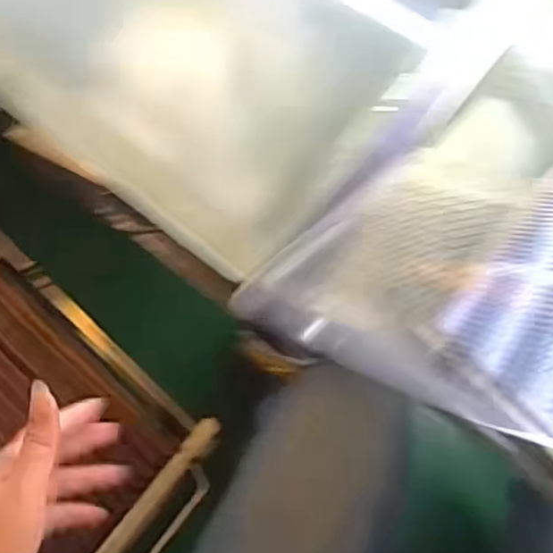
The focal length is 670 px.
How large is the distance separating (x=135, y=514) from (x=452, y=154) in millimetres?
454

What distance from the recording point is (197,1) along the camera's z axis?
0.551 metres

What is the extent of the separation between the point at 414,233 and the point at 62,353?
18.82 inches

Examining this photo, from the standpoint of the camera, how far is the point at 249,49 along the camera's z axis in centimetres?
55.1

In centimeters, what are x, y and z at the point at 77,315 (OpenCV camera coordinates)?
(-23.7, 4.6, 77.7)

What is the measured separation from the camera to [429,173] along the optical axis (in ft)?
1.578

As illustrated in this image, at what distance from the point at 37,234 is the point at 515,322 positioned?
788 millimetres

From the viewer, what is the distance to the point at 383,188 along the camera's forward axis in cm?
46.3

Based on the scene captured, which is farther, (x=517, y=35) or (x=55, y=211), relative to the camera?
(x=55, y=211)

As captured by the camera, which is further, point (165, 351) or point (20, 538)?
point (165, 351)

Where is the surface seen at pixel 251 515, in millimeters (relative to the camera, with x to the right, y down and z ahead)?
(-24, 174, 539)

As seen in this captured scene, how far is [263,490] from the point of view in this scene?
54.2 cm

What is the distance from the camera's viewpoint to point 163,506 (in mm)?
695

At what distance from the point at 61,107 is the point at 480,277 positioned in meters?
0.340

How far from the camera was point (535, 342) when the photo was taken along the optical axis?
32.9cm

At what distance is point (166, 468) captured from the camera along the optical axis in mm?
700

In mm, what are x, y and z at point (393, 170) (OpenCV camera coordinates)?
(78, -76, 483)

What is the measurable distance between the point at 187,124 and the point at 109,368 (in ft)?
1.078

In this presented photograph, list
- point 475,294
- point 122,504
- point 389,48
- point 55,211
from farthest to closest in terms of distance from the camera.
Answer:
point 55,211, point 122,504, point 389,48, point 475,294

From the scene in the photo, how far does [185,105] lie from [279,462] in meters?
0.288

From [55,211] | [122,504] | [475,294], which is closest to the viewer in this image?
[475,294]

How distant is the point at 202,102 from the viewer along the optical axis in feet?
1.783

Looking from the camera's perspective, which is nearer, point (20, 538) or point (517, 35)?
point (20, 538)
